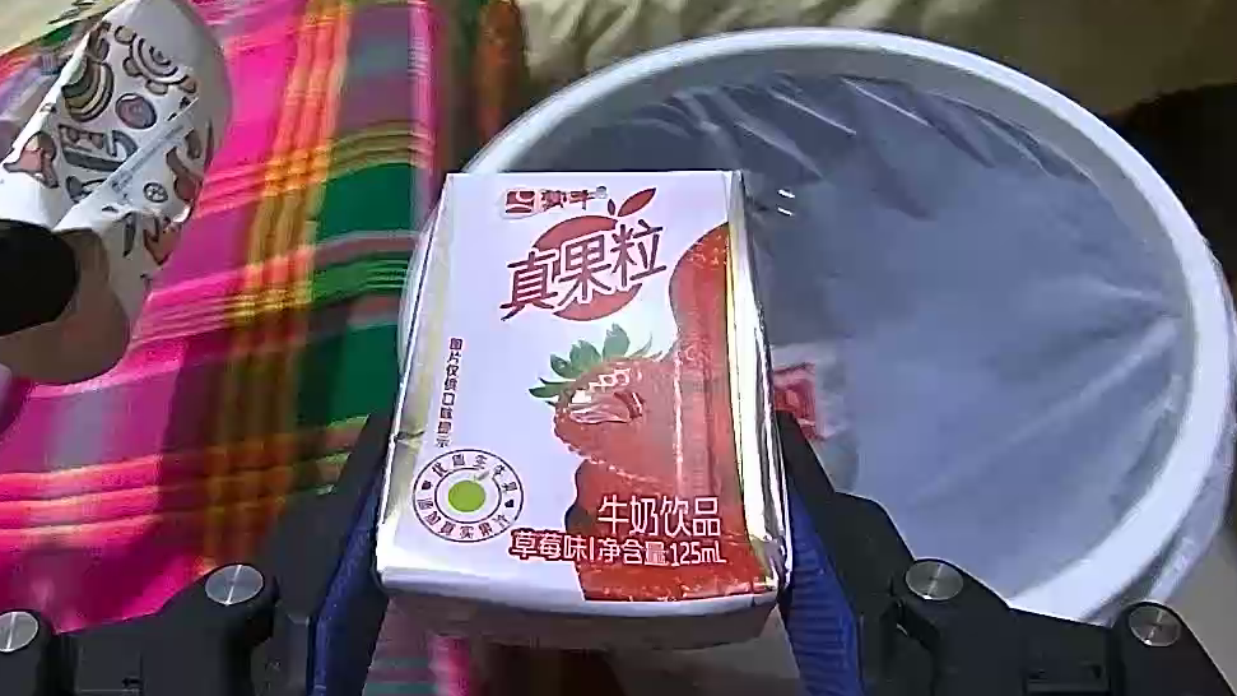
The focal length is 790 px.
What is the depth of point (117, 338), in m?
0.13
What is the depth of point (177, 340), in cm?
23.3
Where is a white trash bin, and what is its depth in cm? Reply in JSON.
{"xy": [998, 298], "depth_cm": 26.7}
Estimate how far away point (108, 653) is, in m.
0.07
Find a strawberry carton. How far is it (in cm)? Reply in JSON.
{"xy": [587, 465], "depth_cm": 9.6}
